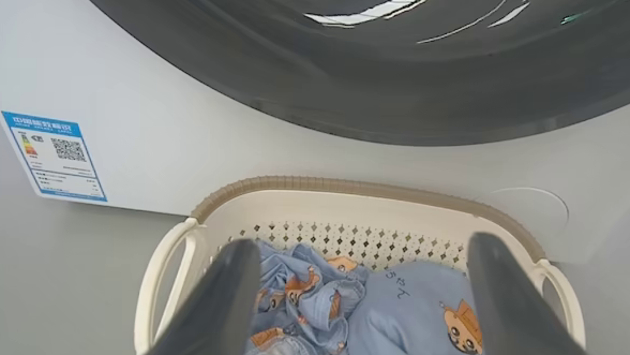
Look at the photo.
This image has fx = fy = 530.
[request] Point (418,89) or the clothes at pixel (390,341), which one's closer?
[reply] point (418,89)
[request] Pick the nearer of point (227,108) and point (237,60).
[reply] point (237,60)
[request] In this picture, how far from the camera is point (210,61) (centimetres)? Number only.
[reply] 35.2
